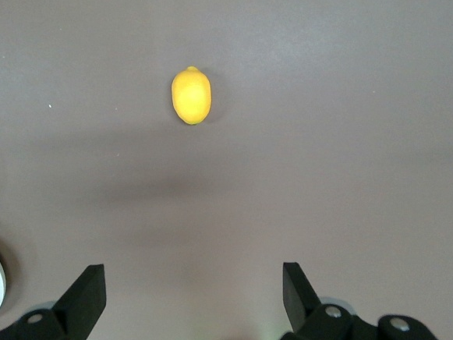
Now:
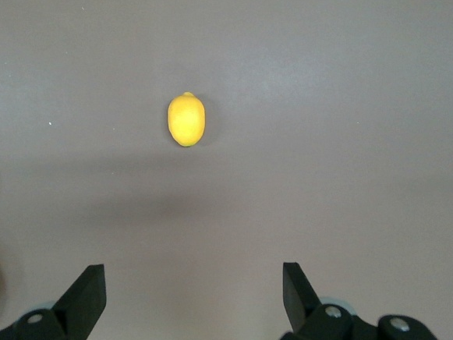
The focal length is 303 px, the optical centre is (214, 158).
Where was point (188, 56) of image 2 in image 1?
[190, 27]
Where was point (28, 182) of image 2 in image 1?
[33, 167]
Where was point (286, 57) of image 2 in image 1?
[296, 23]
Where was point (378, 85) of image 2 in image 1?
[397, 49]
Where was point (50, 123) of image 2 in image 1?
[50, 106]
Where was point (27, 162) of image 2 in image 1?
[30, 147]
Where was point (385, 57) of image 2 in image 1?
[405, 17]
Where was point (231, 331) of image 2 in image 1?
[245, 306]
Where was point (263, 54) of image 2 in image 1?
[271, 20]
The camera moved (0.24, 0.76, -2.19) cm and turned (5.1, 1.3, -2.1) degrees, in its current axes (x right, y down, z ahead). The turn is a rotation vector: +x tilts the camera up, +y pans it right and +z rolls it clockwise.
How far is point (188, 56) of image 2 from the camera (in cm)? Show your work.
In image 1: (190, 27)
Lens distortion: small
With the camera's turn undone = (190, 27) rotated by (-5.1, -1.3, 2.1) degrees = (188, 57)
Shift in y = 57 - 56 = 1 px, too small to triangulate
Depth ≈ 53.0 cm
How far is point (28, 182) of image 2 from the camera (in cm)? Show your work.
In image 1: (33, 167)
Lens distortion: small
With the camera's turn undone = (33, 167) rotated by (-5.1, -1.3, 2.1) degrees = (22, 188)
Shift in x = 22 - 28 = -6 px, too small to triangulate
Depth ≈ 57.0 cm
